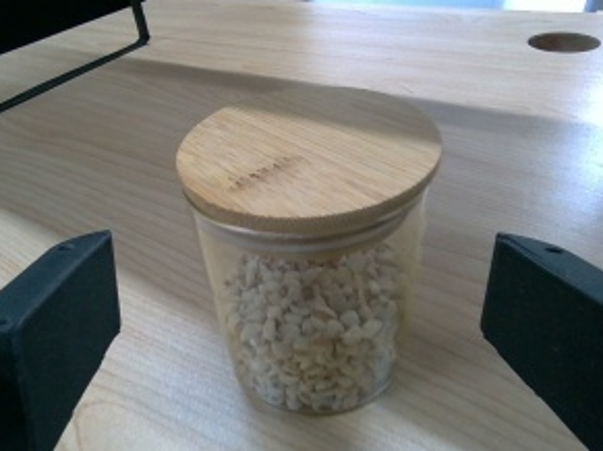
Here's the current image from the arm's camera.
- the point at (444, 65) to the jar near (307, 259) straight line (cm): 31.3
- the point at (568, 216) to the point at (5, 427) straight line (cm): 22.6
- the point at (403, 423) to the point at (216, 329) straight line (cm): 7.4
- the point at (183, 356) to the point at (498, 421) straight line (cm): 10.6
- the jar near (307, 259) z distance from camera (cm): 10.1
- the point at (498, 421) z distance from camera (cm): 14.1
